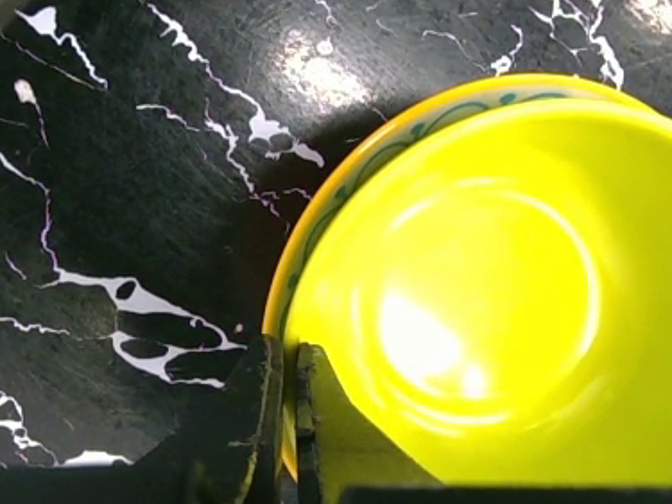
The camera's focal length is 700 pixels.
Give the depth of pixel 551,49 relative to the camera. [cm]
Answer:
23.0
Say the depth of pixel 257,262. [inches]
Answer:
8.7
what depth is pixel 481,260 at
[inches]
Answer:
7.4
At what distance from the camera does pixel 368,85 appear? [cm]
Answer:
22.0
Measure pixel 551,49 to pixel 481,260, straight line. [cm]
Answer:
8.6
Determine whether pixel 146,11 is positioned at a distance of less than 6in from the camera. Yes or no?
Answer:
No
